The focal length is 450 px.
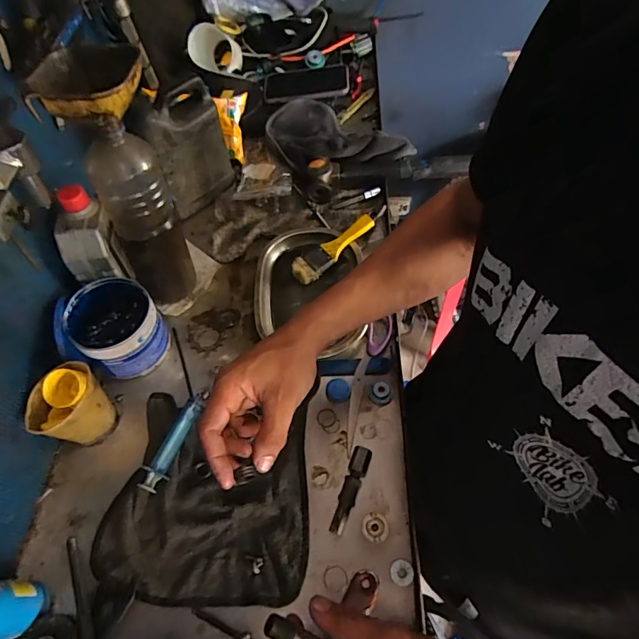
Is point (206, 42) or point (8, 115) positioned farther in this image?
point (206, 42)

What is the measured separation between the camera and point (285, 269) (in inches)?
27.31

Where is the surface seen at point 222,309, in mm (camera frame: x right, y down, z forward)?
(-141, -14, 650)

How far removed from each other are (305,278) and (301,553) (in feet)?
1.152

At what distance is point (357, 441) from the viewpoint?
1.756ft

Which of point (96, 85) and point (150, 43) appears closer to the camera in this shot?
point (96, 85)

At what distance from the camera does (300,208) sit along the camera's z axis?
727 millimetres

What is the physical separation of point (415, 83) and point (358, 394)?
916 millimetres

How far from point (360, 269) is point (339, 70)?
0.567 metres

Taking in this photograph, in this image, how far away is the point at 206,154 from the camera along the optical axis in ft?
2.256

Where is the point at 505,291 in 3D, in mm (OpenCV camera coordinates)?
(101, -15, 242)

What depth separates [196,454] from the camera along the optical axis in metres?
0.531

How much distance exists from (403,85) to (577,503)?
1127 millimetres

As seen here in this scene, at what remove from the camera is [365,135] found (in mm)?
822

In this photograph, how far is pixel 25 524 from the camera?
0.489m

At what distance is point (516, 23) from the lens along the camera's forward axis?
3.666 feet

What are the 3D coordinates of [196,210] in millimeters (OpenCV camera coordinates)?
(-203, -181, 739)

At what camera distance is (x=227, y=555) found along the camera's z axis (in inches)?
18.85

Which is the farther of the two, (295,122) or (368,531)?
(295,122)

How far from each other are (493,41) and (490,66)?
0.206 ft

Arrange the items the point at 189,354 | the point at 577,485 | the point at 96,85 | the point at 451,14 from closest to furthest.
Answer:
the point at 577,485, the point at 96,85, the point at 189,354, the point at 451,14

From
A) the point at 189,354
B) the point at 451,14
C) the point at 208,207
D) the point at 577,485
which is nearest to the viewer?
the point at 577,485

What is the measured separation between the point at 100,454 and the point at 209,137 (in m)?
0.466
